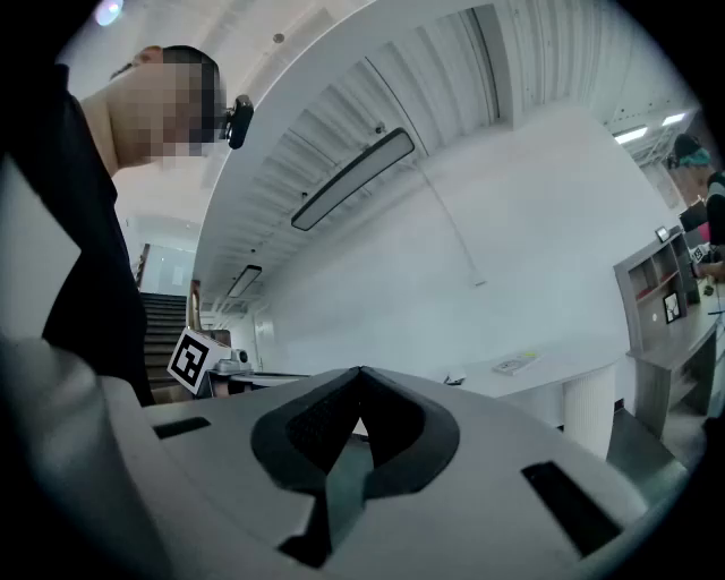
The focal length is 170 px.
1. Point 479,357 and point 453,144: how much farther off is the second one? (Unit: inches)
8.2 inches more distance.
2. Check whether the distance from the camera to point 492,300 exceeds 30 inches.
yes
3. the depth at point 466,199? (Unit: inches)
Roughly 46.4 inches.
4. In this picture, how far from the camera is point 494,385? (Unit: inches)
It's roughly 25.1 inches from the lens.
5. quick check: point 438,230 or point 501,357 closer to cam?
Point 501,357, by the look of it.
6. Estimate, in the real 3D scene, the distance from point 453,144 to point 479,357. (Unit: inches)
73.7 inches or so.
